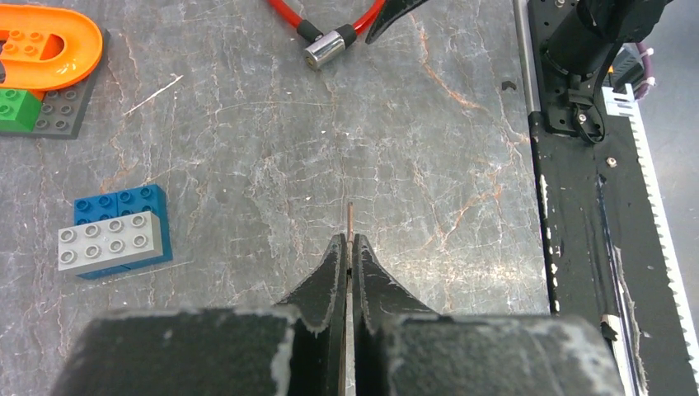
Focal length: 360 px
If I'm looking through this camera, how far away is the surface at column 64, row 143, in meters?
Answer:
Seen from the camera, the surface at column 64, row 143 lies at a depth of 0.325 m.
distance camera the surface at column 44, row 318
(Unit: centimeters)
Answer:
Measured from the camera, the surface at column 44, row 318 is 27.3 cm away.
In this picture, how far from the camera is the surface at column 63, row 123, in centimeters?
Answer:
The range from the camera to the surface at column 63, row 123 is 32.1 cm.
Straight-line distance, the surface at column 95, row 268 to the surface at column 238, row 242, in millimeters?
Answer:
The 3D distance between the surface at column 95, row 268 and the surface at column 238, row 242 comes to 104 mm.
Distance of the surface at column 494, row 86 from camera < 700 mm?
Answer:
yes
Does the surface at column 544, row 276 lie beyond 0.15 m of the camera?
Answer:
yes
